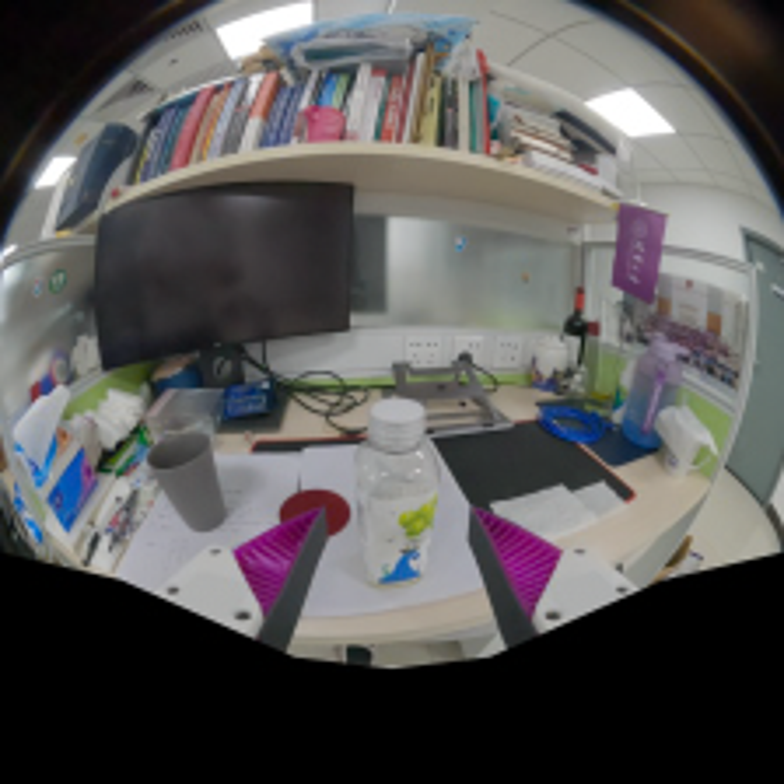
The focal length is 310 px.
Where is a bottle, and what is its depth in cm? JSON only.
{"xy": [400, 491], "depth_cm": 18.5}
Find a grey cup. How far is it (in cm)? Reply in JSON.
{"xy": [187, 477], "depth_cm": 25.0}
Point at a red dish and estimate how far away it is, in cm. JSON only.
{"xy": [306, 498], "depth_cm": 36.7}
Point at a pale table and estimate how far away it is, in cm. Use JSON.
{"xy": [596, 533], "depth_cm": 29.0}
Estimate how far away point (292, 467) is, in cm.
43.5
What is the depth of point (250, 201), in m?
0.445
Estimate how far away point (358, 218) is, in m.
0.615
